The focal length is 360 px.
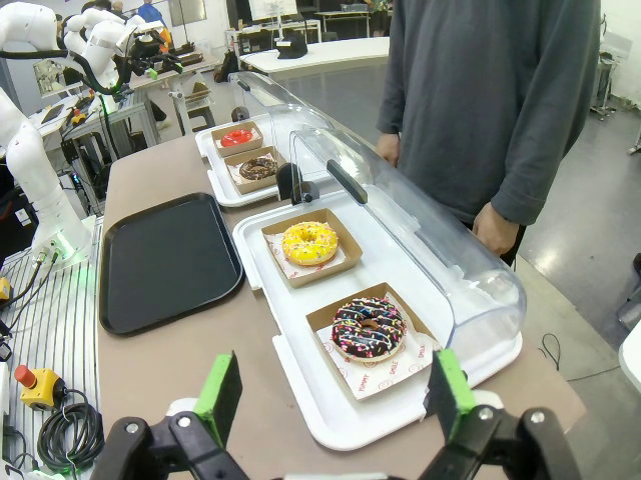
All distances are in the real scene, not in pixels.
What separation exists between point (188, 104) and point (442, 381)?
3.243 meters

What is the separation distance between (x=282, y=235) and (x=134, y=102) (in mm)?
2161

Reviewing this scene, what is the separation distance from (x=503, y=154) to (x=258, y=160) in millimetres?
539

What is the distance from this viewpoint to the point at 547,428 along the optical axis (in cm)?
7.6

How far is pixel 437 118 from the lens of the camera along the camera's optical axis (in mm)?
583

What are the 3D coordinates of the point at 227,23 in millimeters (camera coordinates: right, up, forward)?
(-1419, 3420, 4635)

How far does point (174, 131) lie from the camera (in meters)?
3.064

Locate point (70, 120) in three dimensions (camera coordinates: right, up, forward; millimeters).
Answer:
(-1853, 942, 2098)

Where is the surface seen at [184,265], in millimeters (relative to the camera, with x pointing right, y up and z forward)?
(-245, -32, 618)

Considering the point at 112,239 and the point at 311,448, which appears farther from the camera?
the point at 112,239

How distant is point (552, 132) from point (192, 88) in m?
3.231

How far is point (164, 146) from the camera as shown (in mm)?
1029

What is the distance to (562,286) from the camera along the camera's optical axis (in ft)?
4.984

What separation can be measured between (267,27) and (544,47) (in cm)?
434.9

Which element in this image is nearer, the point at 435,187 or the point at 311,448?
the point at 311,448

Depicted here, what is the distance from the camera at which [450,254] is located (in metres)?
0.358

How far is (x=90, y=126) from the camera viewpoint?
1971 millimetres

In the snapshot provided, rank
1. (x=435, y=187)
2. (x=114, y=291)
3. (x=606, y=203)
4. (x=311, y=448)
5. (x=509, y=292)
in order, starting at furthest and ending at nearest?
(x=606, y=203) → (x=435, y=187) → (x=114, y=291) → (x=311, y=448) → (x=509, y=292)

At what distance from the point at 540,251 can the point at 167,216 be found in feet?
5.978

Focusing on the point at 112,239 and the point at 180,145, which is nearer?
the point at 112,239

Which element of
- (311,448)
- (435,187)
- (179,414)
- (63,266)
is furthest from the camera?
(63,266)

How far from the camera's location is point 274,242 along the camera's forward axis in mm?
629

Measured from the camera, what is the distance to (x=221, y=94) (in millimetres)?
3408
